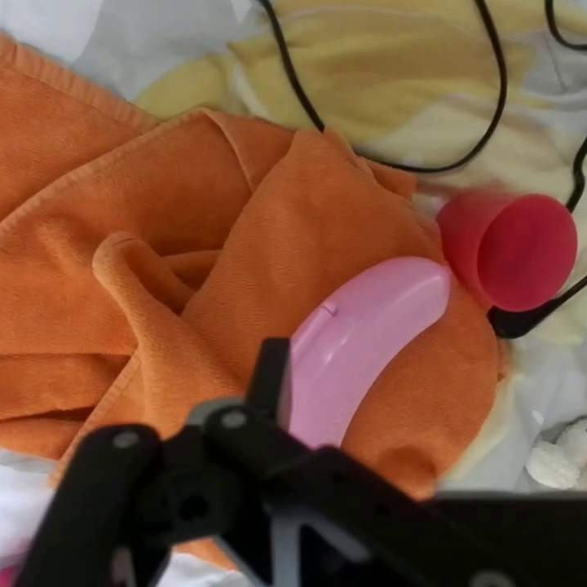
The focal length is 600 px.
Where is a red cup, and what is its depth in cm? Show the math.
Position in the image: (509, 231)
Endpoints: (443, 251), (576, 251)
Size in pixels = 576 - 443 = 133 px
True size ≈ 8.5 cm
Depth = focal length · true size / size in pixels = 600 · 8.5 / 133 = 38.3 cm
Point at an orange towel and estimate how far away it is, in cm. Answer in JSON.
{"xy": [114, 243], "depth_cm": 33.6}
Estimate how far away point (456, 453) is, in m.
0.457
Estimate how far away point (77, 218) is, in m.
0.358
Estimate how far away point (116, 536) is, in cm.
8.5
